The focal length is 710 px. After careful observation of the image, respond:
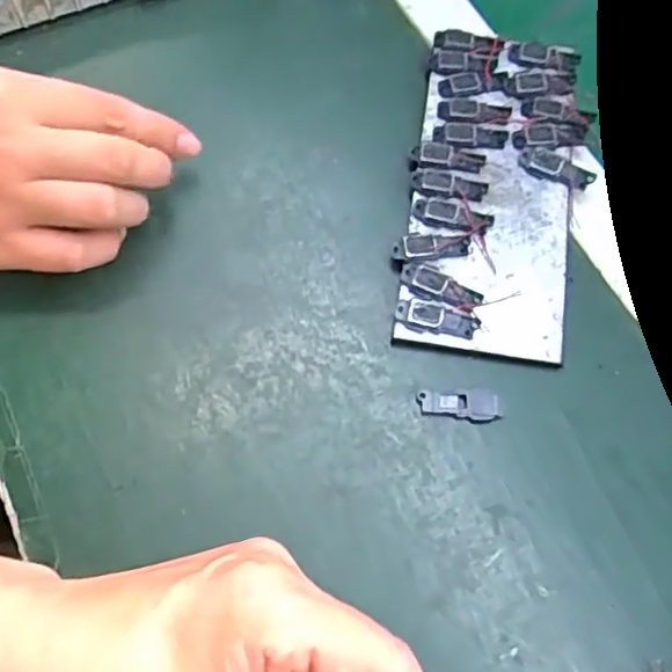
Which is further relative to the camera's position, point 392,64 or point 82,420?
point 392,64

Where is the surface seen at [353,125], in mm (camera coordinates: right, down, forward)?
(10, -117, 395)

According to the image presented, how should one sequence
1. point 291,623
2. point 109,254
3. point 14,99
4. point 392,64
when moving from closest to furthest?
point 291,623, point 14,99, point 109,254, point 392,64

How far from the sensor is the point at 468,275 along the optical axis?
35.2cm

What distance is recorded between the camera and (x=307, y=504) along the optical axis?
0.312m

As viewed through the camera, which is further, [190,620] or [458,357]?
[458,357]

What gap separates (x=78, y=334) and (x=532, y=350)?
8.55 inches

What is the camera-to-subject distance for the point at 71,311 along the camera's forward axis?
34.7 cm

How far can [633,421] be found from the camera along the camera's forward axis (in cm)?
33.1

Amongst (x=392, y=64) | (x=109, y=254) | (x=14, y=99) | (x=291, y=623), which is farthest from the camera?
(x=392, y=64)

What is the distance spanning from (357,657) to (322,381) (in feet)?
0.517

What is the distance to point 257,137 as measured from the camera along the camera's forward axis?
399 mm

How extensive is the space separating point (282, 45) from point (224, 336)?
0.625 ft

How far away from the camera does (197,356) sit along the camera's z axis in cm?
33.8

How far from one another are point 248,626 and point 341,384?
158 mm

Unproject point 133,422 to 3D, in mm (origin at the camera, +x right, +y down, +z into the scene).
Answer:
(-92, 39, 322)

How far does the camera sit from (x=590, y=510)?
31.3 cm

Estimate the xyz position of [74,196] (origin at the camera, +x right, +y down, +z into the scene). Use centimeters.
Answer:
(-11.3, -6.0, 30.6)

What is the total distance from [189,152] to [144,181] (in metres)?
0.044

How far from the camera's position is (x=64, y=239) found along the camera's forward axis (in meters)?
0.318

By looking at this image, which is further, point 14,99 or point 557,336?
point 557,336

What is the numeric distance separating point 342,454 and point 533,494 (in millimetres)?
87

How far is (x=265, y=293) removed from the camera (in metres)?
0.350
